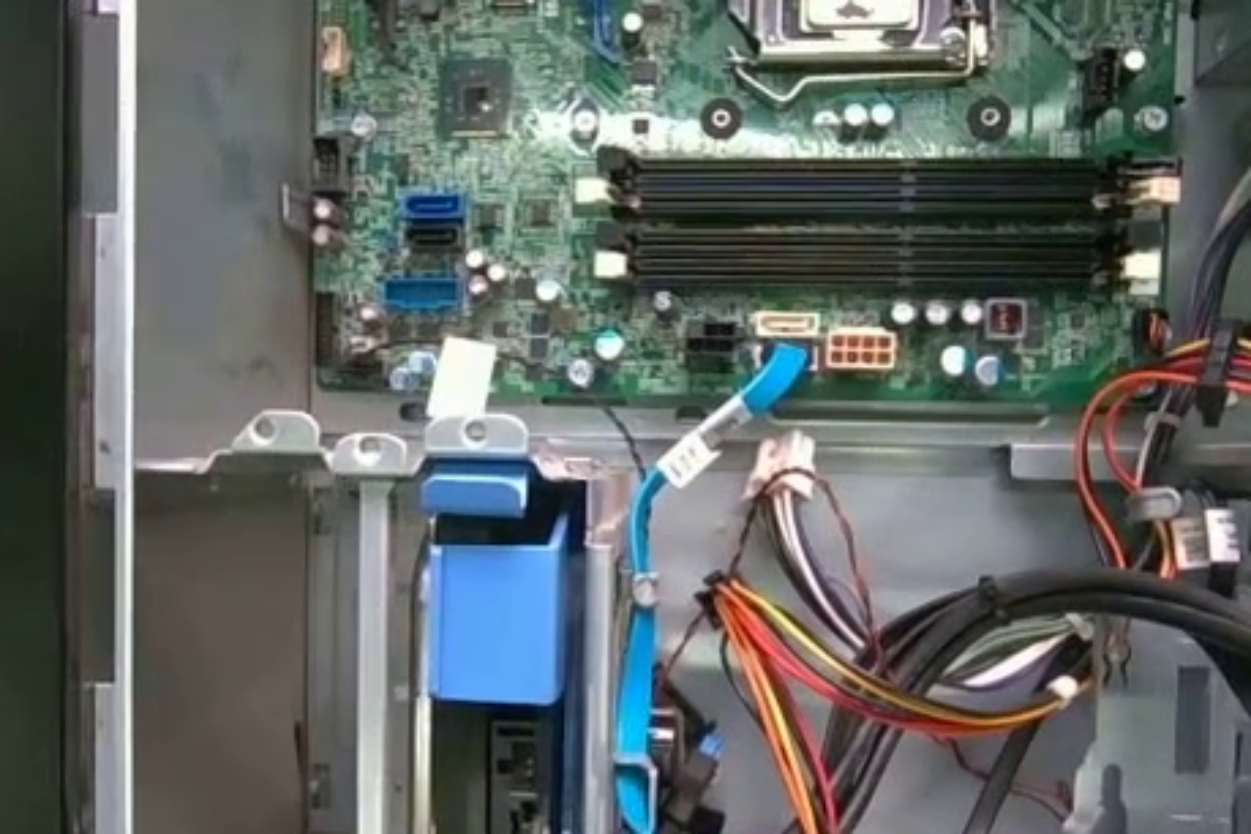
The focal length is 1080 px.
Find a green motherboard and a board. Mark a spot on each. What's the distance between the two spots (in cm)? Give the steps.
Green motherboard: pixel (682, 96), depth: about 31.8 cm
Board: pixel (489, 104), depth: about 32.3 cm
Offset across the image: about 5.8 cm
Depth offset = 32.3 - 31.8 = 0.5 cm
Distance = sqrt(offset across the image^2 + depth offset^2) = sqrt(5.8^2 + 0.5^2) = 5.8 cm
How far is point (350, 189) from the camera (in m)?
0.33
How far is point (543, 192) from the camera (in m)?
0.32
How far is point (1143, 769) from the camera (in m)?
0.27
